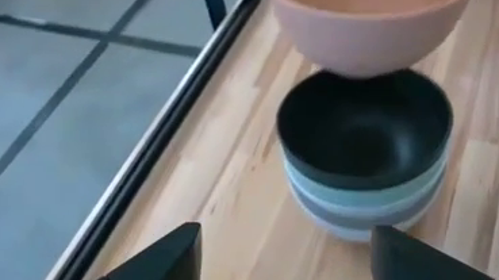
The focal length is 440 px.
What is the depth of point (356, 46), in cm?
28.8
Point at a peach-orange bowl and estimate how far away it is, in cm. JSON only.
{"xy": [376, 39], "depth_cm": 28.0}
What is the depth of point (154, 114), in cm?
187.2
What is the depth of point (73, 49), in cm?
227.1
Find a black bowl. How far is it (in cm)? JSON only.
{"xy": [367, 126], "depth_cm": 41.7}
